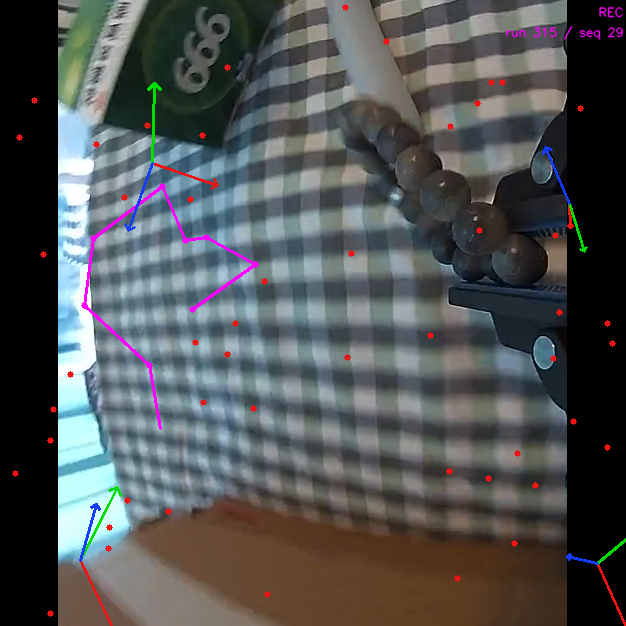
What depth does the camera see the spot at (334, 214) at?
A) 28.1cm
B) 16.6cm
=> B)
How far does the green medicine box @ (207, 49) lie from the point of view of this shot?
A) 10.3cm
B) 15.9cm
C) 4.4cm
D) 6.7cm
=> B)
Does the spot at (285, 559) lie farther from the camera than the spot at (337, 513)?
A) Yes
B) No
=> B)
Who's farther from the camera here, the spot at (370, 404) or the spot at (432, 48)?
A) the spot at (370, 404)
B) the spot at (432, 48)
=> A)
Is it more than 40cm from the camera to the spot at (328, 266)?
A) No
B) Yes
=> A)
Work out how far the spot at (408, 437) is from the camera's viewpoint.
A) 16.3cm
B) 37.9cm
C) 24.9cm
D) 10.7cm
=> A)
